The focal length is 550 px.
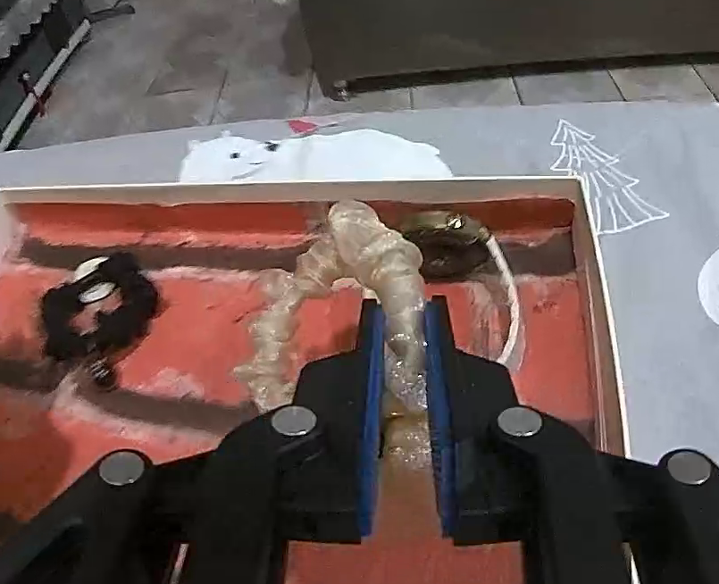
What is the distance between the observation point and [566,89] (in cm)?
141.8

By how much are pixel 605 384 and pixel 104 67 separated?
231.4 cm

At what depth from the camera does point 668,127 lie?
264 millimetres

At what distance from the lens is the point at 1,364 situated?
0.821ft

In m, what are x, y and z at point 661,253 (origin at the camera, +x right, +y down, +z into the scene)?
(0.135, -0.013, 0.222)

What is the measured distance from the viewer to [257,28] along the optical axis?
1.919m

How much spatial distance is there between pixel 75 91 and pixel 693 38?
2229mm

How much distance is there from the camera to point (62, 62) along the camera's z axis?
200.9cm

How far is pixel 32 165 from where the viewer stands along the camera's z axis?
1.128 ft

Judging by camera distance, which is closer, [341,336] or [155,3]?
[341,336]

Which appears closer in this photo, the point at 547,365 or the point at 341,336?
the point at 547,365

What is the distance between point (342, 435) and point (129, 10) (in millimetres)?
2784

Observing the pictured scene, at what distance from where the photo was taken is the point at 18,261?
0.292 meters

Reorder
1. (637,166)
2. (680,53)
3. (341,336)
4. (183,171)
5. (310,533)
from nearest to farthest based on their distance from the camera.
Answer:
(310,533) → (341,336) → (637,166) → (183,171) → (680,53)

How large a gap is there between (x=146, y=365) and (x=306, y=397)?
17.4 centimetres

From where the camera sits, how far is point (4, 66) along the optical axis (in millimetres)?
1625

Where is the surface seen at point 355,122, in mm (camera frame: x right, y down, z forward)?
(-3, -98, 310)
